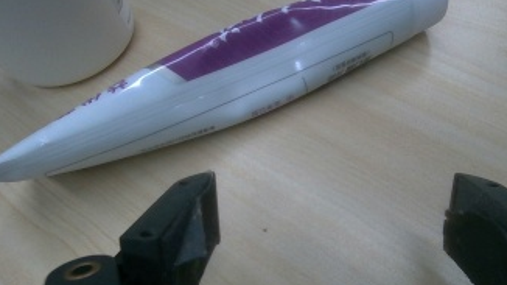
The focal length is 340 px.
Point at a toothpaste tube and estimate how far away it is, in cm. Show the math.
Position in the image: (258, 64)
Opposite edges: (191, 45), (226, 126)
Size in pixels = sqrt((226 - 191)^2 + (126 - 45)^2) = 88 px
Actual size ≈ 3.5 cm
Depth = focal length * actual size / size in pixels = 340 * 3.5 / 88 = 13.5 cm
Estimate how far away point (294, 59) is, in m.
0.143
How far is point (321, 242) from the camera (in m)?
0.126
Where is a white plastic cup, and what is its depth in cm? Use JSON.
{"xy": [53, 28], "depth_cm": 14.8}
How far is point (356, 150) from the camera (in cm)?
14.3
